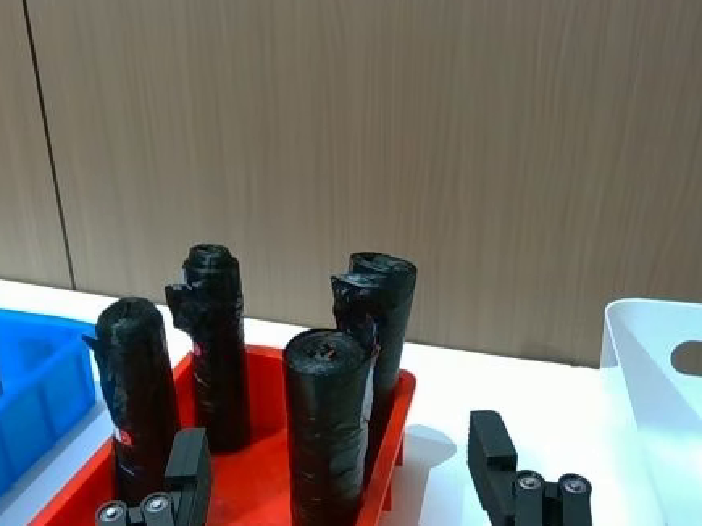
> How far off is pixel (517,12) from whoever took this picture?
50.9 centimetres
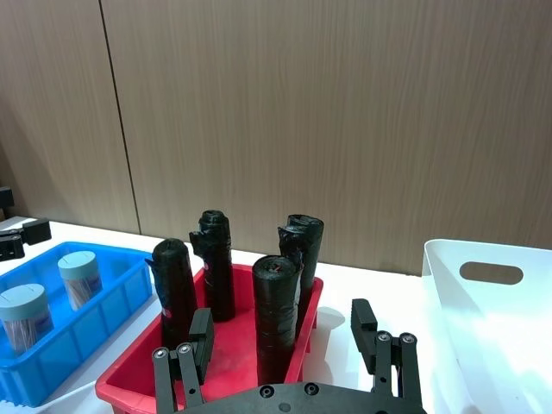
> How far off is pixel (426,130) from whoever took this picture?
51.1 centimetres
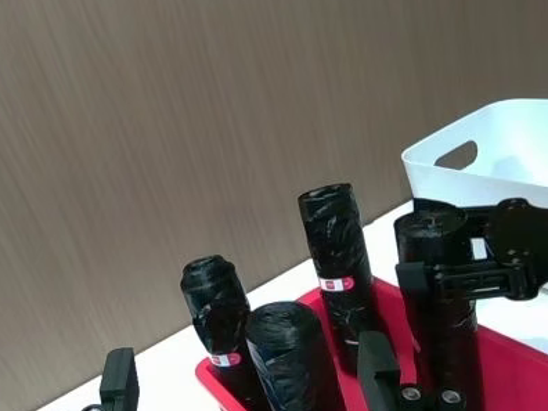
> How far off is pixel (69,324) from whoever took this picture?
55.4 centimetres
